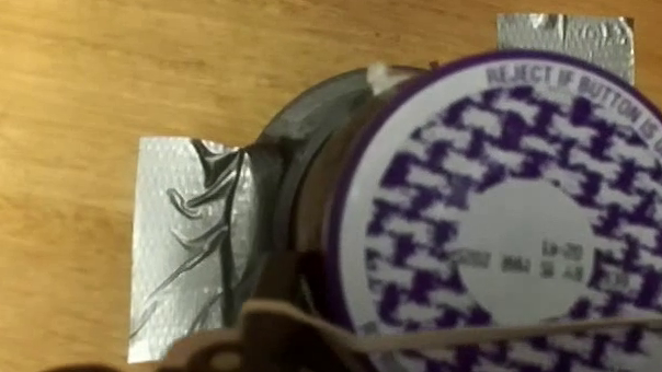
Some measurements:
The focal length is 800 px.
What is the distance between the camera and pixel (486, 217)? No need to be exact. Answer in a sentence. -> Seen from the camera, pixel (486, 217) lies at a depth of 13 cm.
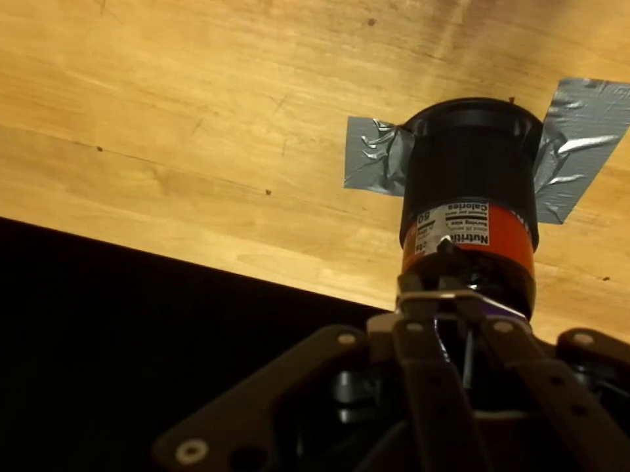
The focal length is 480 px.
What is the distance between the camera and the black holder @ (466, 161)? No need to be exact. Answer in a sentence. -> Seen from the camera, the black holder @ (466, 161) lies at a depth of 27 cm.
